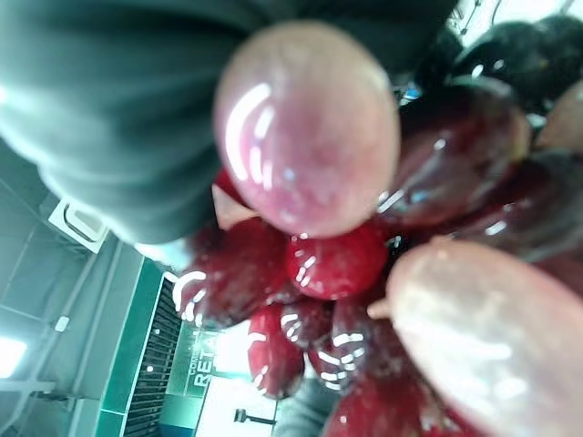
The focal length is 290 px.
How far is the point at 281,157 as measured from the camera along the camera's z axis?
68 millimetres

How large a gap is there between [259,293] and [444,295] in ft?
0.172

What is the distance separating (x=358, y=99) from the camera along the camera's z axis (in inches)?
2.66

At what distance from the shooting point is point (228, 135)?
0.240 feet

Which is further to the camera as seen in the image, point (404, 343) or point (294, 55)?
point (404, 343)

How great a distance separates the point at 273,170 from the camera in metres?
0.070

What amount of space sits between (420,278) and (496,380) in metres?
0.029

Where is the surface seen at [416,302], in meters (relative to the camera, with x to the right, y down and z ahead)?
(0.039, 0.020, 0.082)

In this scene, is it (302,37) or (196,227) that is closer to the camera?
(302,37)

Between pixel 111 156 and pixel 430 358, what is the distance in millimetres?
97

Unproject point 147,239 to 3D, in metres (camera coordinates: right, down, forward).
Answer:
(-0.042, 0.002, 0.094)

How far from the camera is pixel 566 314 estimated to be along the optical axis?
0.222ft

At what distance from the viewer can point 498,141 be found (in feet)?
0.249

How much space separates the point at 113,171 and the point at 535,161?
111 mm

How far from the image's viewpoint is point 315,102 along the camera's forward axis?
66 mm

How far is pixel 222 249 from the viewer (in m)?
0.093

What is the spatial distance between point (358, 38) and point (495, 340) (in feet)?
0.292

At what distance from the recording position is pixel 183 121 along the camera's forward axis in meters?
0.068

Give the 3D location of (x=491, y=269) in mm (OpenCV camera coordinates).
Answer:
(56, 10, 76)

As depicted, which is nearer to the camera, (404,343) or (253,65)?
(253,65)

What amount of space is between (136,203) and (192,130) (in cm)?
2.7
